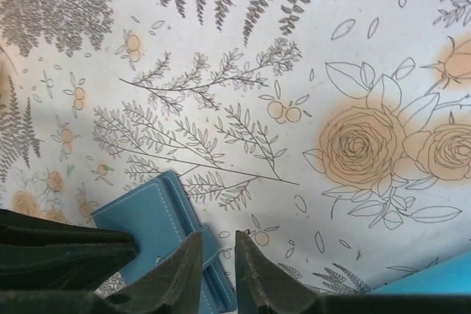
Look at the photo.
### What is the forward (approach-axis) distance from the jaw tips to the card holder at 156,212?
4.7 cm or so.

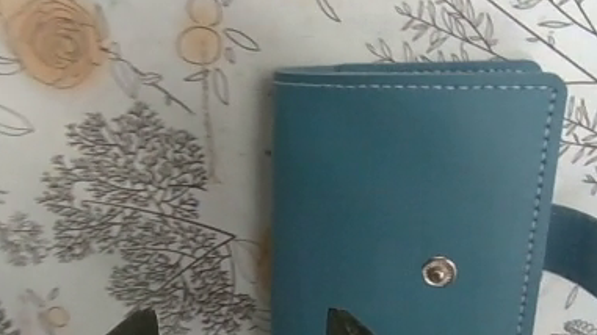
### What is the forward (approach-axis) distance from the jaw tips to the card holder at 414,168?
3.5 cm or so.

